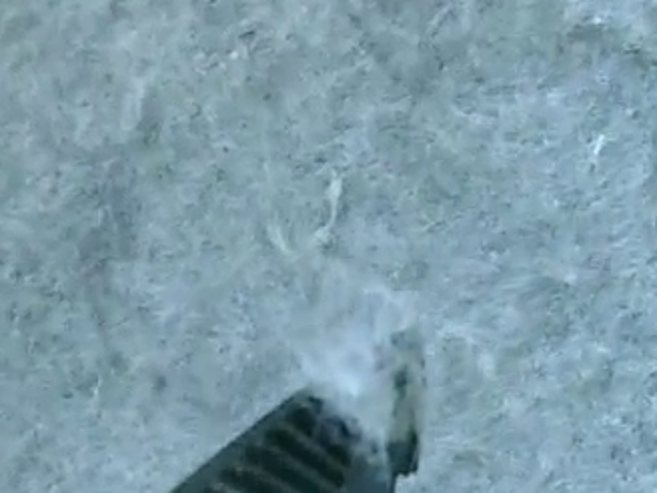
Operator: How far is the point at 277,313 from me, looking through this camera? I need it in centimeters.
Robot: approximately 23.2 cm
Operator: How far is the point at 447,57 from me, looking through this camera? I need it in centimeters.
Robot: approximately 21.4 cm
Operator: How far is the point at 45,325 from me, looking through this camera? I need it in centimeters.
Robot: approximately 24.5 cm
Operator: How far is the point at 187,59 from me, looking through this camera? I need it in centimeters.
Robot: approximately 22.8 cm
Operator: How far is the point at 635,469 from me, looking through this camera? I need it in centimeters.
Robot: approximately 21.7 cm
